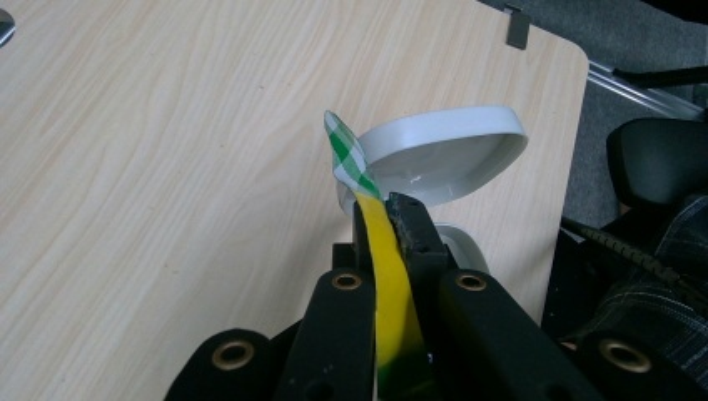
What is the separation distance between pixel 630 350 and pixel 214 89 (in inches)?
12.86

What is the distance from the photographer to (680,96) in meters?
1.27

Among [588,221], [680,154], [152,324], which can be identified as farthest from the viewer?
[588,221]

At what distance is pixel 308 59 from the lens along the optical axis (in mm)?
335

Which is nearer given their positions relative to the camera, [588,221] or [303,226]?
[303,226]

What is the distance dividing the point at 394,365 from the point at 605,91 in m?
1.50

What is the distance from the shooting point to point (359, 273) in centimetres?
7.6

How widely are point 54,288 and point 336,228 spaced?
0.664ft

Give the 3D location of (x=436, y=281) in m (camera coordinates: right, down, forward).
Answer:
(0.018, 0.018, 0.080)

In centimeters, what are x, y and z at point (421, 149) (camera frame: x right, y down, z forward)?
(2.6, -2.0, 13.8)

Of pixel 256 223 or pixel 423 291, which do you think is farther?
pixel 256 223

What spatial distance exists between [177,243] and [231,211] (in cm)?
4.5

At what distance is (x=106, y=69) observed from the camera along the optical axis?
0.30 m

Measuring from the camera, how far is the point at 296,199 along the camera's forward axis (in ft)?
0.96

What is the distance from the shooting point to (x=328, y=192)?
0.981 feet

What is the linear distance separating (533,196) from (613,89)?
4.030ft

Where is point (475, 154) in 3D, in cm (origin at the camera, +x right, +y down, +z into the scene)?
(5.2, -2.0, 15.7)

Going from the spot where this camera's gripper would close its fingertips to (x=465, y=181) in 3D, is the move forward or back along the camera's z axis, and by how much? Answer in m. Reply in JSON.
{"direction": "forward", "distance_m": 0.066}

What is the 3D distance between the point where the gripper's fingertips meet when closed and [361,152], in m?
0.02

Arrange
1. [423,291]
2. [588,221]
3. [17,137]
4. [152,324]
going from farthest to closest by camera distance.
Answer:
[588,221], [17,137], [152,324], [423,291]

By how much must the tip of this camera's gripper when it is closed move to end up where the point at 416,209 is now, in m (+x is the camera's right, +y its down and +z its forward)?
(0.008, -0.005, -0.012)

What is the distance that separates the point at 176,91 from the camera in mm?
307

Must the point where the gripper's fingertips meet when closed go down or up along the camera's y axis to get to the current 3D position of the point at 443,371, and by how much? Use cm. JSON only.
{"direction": "down", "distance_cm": 2.5}

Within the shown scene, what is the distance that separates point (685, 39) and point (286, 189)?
180.6 centimetres

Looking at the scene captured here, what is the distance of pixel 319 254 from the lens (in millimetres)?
282

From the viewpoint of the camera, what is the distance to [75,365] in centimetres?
23.8

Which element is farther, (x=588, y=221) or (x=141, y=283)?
(x=588, y=221)
